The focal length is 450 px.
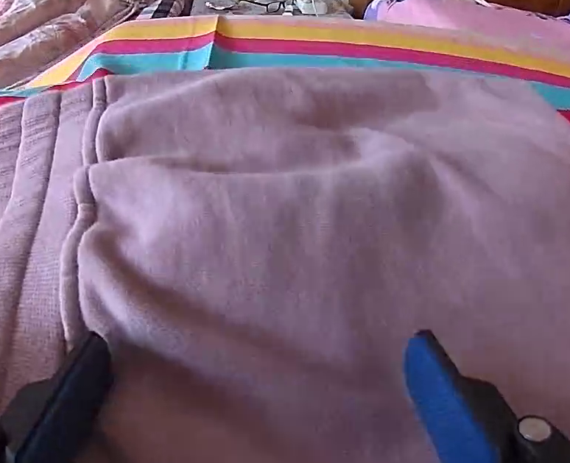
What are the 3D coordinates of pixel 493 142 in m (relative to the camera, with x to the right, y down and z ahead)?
(0.102, -0.043, 0.204)

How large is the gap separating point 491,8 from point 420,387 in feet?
4.78

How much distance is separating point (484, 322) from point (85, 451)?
120 mm

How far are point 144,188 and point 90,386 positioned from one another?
72mm

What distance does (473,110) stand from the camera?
0.24m

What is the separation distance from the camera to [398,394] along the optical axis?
113 mm

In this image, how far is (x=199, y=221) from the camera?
5.30 inches

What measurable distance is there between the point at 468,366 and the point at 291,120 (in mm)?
122

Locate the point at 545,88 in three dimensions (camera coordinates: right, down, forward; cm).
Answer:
(28.0, -14.9, 41.2)

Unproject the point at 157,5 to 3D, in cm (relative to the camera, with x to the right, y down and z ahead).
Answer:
(-35.4, -64.2, 114.4)

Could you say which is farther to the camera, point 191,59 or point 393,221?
point 191,59

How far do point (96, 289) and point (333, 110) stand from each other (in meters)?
0.14

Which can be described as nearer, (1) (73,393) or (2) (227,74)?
(1) (73,393)

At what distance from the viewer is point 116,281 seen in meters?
0.12

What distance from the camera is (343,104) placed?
210mm

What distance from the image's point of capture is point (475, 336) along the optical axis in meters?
0.13

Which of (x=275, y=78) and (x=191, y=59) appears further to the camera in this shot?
(x=191, y=59)

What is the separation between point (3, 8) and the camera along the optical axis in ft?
2.96

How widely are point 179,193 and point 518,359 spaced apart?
12.0 centimetres

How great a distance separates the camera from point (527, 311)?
137 millimetres

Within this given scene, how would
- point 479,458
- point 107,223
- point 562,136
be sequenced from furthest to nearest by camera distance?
1. point 562,136
2. point 107,223
3. point 479,458

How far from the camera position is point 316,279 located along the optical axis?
0.429ft

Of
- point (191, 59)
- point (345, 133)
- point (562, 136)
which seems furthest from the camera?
point (191, 59)
